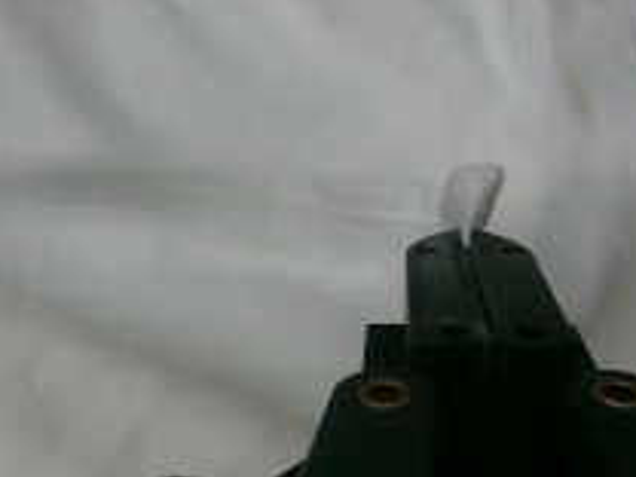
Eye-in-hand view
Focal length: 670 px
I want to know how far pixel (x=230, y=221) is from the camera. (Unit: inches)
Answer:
10.1 inches
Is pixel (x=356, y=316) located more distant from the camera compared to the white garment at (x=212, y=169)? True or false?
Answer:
False
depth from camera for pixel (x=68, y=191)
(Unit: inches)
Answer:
11.0 inches
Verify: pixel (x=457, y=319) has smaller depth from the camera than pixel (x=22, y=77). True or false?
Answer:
True
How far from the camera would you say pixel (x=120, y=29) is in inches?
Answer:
13.9 inches
